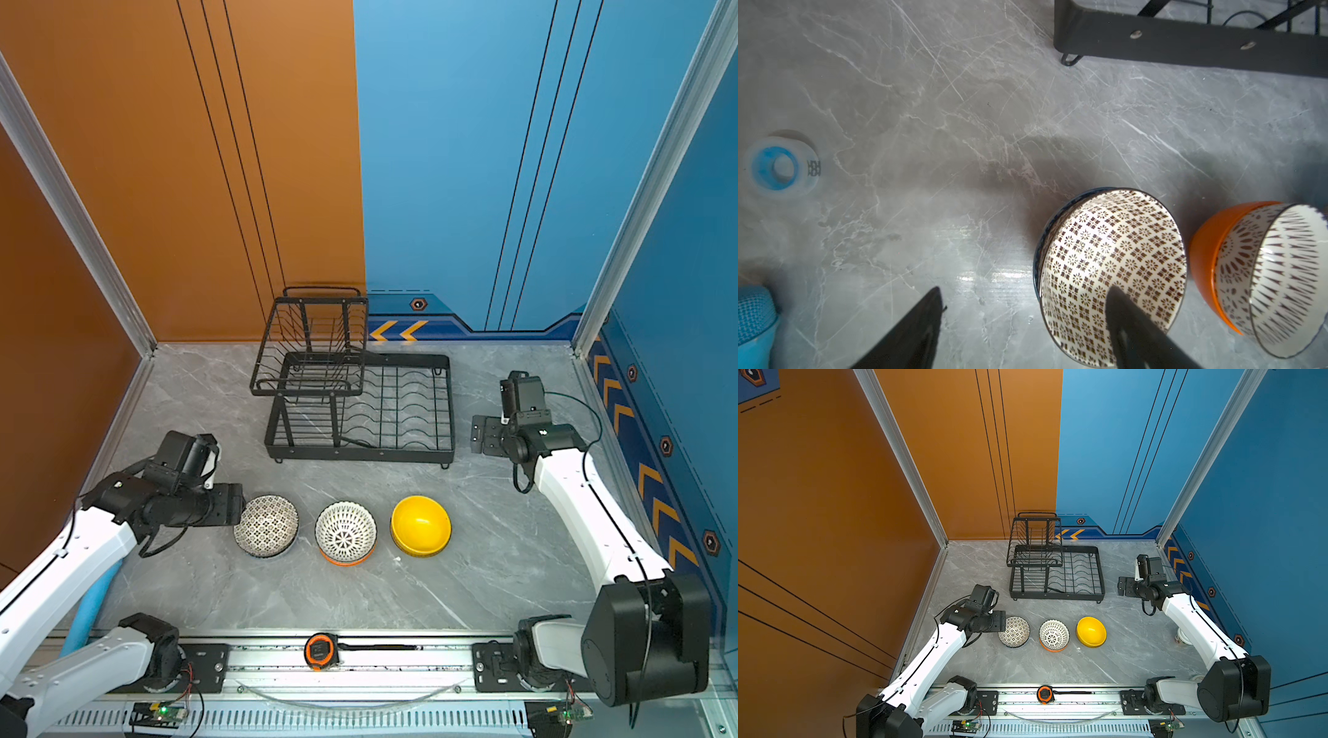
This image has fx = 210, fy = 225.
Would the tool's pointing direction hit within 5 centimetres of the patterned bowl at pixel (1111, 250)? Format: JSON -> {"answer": false}
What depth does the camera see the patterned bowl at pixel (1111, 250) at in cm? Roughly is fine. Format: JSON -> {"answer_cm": 18}
